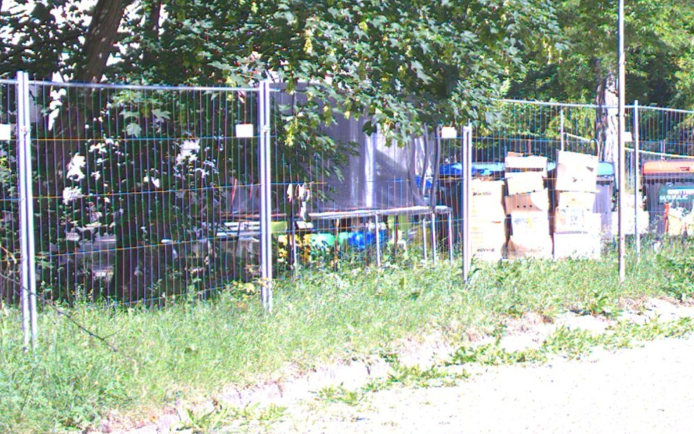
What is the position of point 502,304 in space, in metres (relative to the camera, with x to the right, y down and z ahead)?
(1.29, 0.72, 19.86)

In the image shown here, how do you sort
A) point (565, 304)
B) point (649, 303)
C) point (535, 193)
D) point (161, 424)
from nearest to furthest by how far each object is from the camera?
point (161, 424) → point (565, 304) → point (649, 303) → point (535, 193)

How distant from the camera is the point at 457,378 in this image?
54.0 feet

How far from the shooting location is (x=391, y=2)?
18.1m

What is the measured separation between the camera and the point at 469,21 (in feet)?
67.3

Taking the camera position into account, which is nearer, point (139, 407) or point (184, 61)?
point (139, 407)

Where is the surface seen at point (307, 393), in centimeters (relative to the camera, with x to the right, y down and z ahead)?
(-26, 115, 1579)

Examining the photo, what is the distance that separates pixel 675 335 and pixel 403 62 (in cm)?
376

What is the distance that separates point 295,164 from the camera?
69.1ft

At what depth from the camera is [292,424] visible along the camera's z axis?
13598 millimetres

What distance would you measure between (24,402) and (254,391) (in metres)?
2.75

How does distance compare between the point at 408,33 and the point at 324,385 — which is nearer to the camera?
the point at 324,385

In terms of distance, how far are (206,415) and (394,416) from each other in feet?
3.68

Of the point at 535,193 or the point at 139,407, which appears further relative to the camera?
the point at 535,193

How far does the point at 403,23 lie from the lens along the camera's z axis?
18.4 m

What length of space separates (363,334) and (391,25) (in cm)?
243

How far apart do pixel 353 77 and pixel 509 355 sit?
2392 millimetres

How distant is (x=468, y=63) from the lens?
18.6 metres

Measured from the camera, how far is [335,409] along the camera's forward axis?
14716mm

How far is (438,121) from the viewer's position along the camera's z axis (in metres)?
18.8

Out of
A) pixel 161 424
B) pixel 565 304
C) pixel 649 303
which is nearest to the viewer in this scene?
pixel 161 424

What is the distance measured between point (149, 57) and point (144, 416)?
925 centimetres

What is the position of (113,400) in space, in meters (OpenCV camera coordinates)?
(-1.31, 1.02, 13.57)
